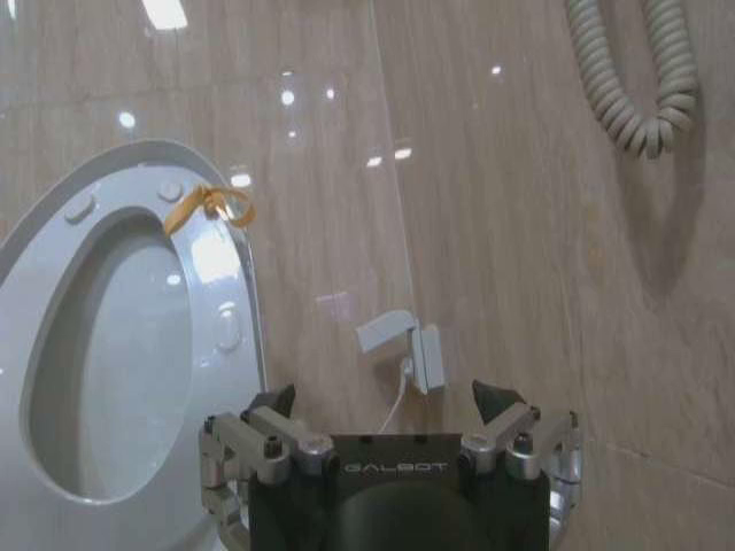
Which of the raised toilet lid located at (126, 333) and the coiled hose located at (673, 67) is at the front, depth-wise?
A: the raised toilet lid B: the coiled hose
B

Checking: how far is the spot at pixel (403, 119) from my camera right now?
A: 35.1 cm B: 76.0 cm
B

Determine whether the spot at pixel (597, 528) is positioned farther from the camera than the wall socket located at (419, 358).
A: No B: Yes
A

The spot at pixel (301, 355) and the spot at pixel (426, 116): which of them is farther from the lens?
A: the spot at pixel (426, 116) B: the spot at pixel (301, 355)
B

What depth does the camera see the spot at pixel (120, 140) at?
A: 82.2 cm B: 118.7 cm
A

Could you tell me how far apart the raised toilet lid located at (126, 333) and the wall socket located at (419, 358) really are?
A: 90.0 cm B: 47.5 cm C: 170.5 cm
B

